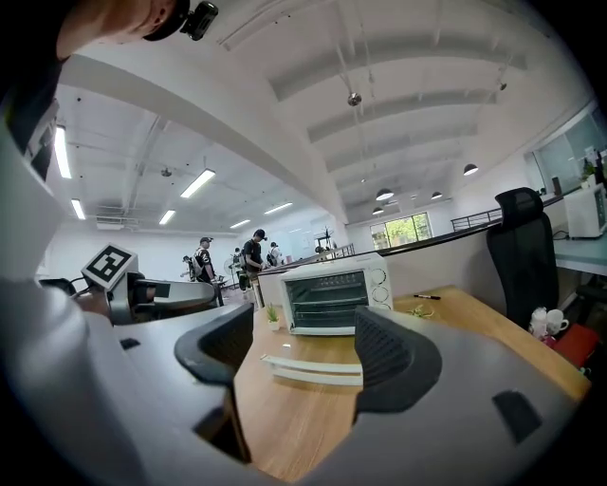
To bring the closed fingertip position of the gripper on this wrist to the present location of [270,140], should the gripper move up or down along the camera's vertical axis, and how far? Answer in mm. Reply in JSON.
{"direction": "up", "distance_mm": 1157}

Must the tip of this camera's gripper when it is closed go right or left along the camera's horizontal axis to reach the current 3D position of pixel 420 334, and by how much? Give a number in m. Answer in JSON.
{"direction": "right", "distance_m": 0.068}

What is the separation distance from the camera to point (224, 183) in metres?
3.669

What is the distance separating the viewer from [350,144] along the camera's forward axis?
316.7 cm

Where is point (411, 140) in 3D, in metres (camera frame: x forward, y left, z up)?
(2.955, -3.037, 2.724)

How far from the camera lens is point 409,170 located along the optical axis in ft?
13.603

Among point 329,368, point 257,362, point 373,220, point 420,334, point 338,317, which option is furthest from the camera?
point 373,220

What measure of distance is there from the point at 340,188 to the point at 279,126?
3648mm

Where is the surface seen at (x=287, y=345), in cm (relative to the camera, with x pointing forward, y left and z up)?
(46.6, 5.6, -41.4)

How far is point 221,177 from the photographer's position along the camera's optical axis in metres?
3.376

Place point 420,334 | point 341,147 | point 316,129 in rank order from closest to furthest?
1. point 420,334
2. point 316,129
3. point 341,147

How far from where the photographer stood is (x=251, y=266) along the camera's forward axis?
8.160 ft

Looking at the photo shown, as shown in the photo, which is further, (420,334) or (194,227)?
(194,227)

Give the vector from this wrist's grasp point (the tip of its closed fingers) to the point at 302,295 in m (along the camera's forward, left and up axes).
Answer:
(0.538, -0.005, -0.221)

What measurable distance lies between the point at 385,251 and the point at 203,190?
15.266 feet

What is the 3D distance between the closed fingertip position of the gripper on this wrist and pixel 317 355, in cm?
43.7

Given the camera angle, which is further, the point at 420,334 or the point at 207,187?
the point at 207,187

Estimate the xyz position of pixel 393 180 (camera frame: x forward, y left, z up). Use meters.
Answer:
(4.595, -3.369, 2.105)

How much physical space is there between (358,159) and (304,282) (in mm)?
4226

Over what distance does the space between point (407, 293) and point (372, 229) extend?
17.482 feet

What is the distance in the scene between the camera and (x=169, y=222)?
12.786ft

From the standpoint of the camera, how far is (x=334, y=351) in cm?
38.8

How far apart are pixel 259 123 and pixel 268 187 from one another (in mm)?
3330

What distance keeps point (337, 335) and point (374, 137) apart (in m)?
4.145

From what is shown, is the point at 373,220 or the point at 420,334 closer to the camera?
the point at 420,334

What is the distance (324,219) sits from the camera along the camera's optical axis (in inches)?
204.40

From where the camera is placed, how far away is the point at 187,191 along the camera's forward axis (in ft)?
8.119
